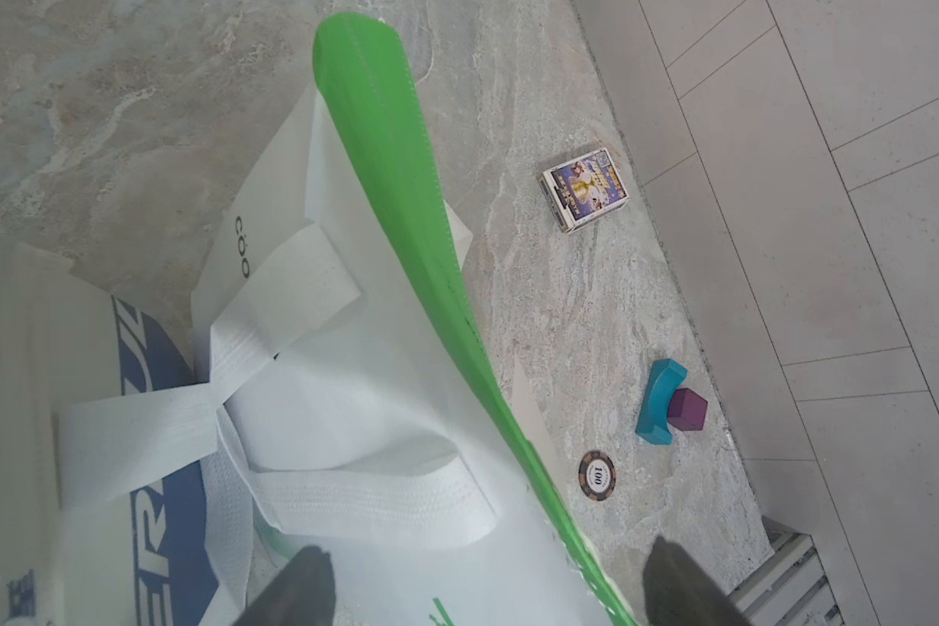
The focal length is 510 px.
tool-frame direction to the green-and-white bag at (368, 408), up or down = down
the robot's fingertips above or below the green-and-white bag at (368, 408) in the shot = below
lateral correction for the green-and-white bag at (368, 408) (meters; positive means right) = -0.040
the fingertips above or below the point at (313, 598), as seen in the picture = above
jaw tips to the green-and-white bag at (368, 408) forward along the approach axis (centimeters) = 6.3
